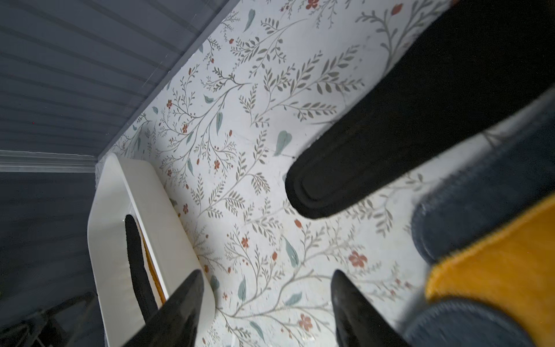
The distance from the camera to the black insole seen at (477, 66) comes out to 0.129m.
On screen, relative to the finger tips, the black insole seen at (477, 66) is higher.
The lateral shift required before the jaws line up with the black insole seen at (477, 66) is 0.137m right.
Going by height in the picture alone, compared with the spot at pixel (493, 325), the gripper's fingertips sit higher.
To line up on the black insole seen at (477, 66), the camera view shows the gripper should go up.
